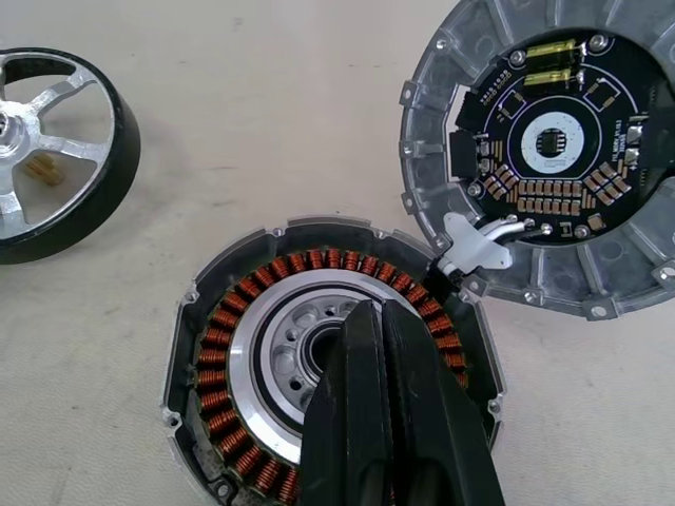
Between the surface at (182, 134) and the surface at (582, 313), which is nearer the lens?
the surface at (582, 313)
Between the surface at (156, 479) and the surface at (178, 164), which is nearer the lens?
the surface at (156, 479)
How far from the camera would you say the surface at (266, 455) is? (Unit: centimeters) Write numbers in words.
ten centimetres
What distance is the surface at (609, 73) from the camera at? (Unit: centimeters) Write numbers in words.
ten centimetres
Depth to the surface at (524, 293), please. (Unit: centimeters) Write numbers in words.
eleven centimetres
